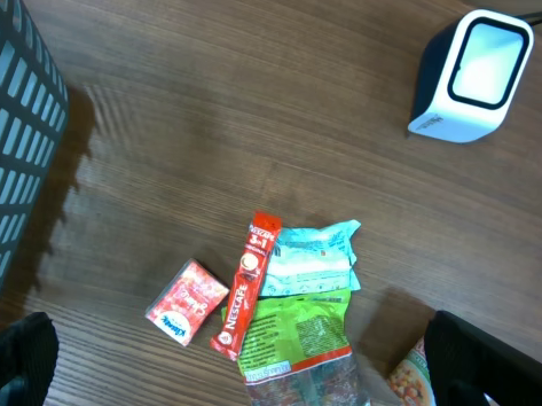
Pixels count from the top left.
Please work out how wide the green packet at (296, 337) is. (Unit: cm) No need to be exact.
Approximately 8 cm
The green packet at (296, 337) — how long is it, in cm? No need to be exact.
Approximately 11 cm
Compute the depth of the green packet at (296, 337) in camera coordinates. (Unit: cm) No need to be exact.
Approximately 40 cm
